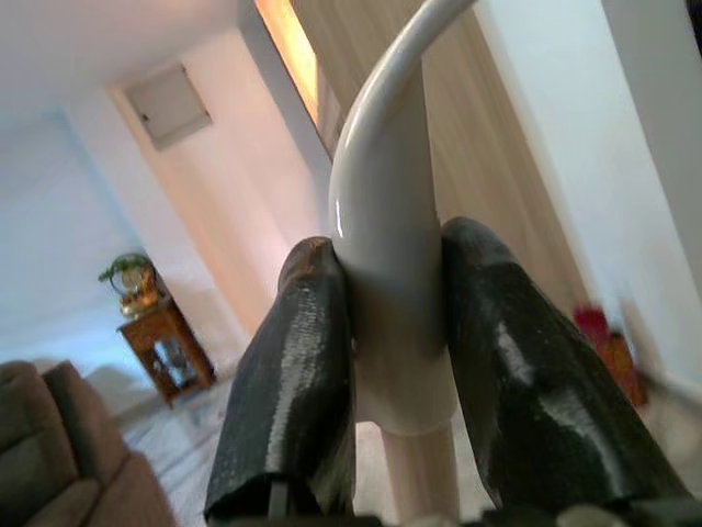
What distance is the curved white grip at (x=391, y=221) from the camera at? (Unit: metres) 0.077
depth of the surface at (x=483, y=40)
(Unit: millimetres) 1218
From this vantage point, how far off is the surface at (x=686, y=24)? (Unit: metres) 0.824
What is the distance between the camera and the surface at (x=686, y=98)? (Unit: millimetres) 832
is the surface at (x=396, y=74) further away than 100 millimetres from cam no
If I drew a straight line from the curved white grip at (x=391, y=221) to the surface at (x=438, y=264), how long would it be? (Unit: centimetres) 1.4
